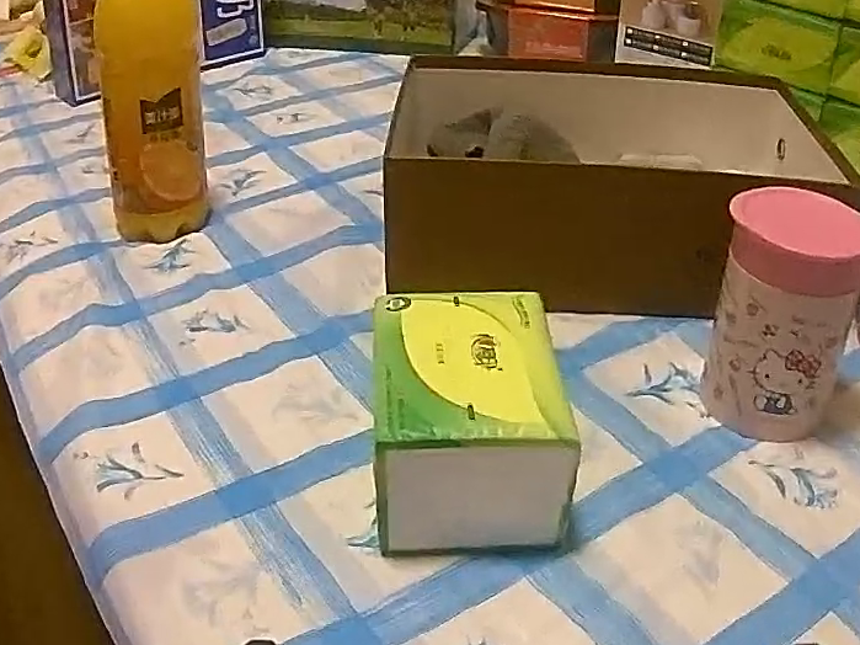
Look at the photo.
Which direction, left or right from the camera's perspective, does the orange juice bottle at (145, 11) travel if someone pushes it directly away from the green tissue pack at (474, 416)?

left

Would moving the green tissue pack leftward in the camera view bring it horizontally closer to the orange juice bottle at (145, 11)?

yes

